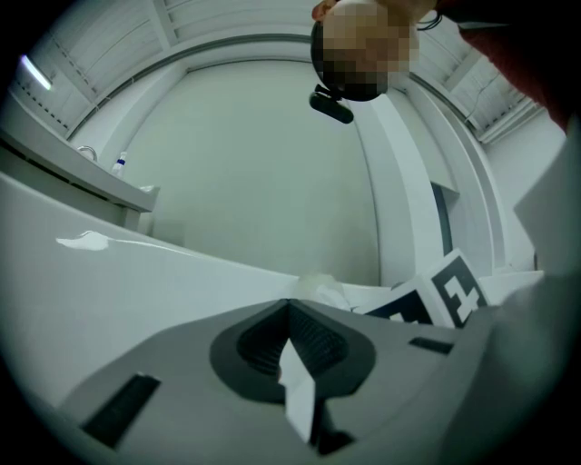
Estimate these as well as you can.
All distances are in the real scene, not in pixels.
The estimated distance from the spot at x=193, y=204 to the spot at x=181, y=219 is three inches.
The 3D distance between the spot at x=234, y=119 and the spot at x=359, y=252 comes to thirty-five inches.
The camera is separated from the spot at x=259, y=160 by twenty-one inches.
The extra depth of the spot at x=234, y=119 over the spot at x=193, y=204 is four inches.
The z-distance from the camera to the spot at x=254, y=126 is twenty-two inches.
